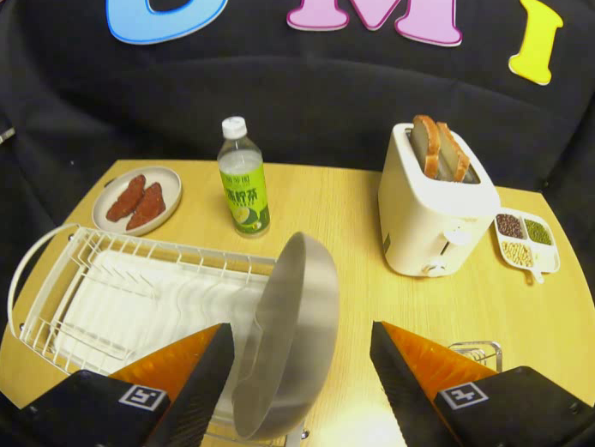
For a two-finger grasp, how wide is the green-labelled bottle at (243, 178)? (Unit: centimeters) about 6 centimeters
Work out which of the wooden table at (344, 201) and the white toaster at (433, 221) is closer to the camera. the white toaster
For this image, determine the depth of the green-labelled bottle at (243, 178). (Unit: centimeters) about 35 centimeters
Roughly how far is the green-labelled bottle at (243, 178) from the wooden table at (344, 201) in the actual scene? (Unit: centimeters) about 22 centimeters
